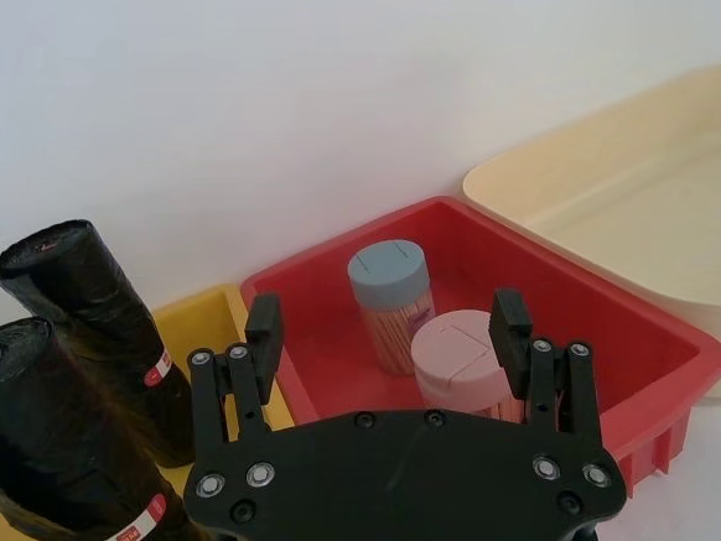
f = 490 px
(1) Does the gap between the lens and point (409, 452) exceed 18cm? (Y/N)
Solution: N
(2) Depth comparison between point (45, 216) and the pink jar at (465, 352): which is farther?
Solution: point (45, 216)
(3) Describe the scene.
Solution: A black two-fingered gripper is held over a red bin containing two round containers of thin sticks, one with a blue-grey lid and one with a pink lid. To the left, a yellow bin holds two black rolls with red and white labels. A cream tray sits on the right, and a plain pale wall is behind everything.
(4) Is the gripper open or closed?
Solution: The gripper is open, with its two fingers apart.
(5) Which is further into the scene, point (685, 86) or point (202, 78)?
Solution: point (685, 86)
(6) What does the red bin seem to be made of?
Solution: It seems to be made of plastic.
